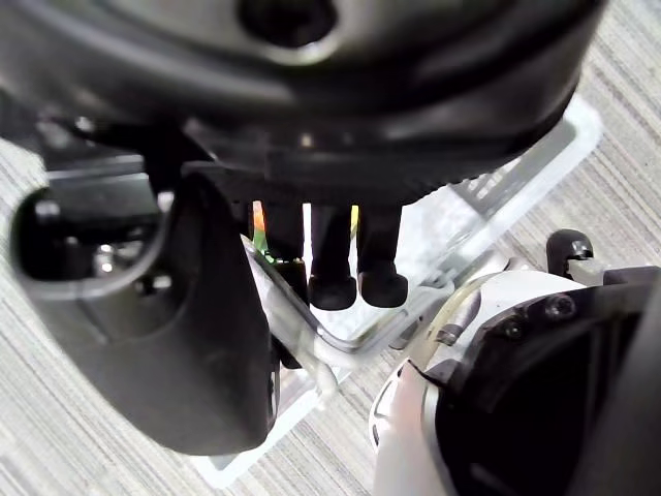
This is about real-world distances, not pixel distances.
Between the spot at pixel [610, 277] and the spot at pixel [291, 333], the distance is 11 cm.
Between the spot at pixel [434, 321] and the spot at pixel [22, 354], the distance is 75 cm.
Between the spot at pixel [598, 477] and the spot at pixel [441, 380], the distance is 4 cm.
The spot at pixel [22, 354] lies at roughly 55 cm from the camera.
Relative to the camera, the spot at pixel [441, 380] sits at a depth of 9 cm.
The range from the camera to the spot at pixel [610, 277] is 10 cm.
The camera sees the spot at pixel [238, 132] at a depth of 5 cm.
